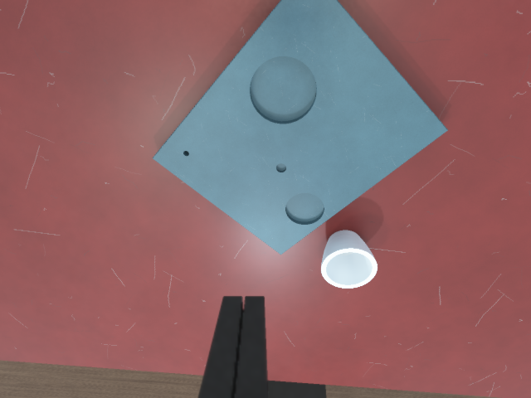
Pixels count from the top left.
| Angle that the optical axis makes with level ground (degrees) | 57 deg |
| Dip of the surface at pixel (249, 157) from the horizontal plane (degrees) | 0 deg |
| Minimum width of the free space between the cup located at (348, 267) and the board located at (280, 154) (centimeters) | 2.0 cm |
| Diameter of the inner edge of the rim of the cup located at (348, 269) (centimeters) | 4.1 cm |
